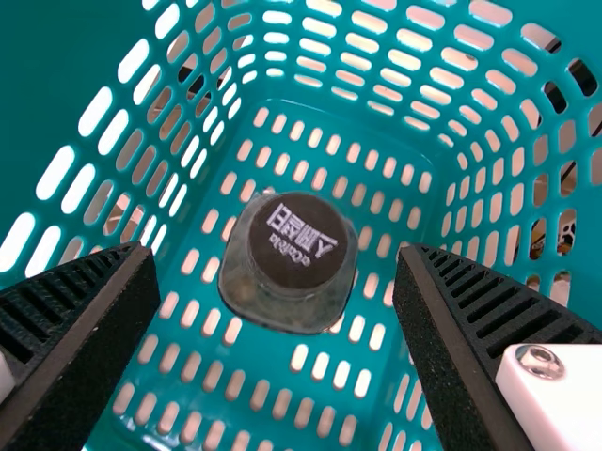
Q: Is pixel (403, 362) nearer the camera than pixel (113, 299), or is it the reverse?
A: pixel (113, 299)
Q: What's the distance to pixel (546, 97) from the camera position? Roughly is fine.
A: 229mm
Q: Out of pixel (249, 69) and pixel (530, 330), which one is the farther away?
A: pixel (249, 69)
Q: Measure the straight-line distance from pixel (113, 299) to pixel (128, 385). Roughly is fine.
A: 224mm
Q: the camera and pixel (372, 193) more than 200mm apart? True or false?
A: true
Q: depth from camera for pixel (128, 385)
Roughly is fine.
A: 270mm
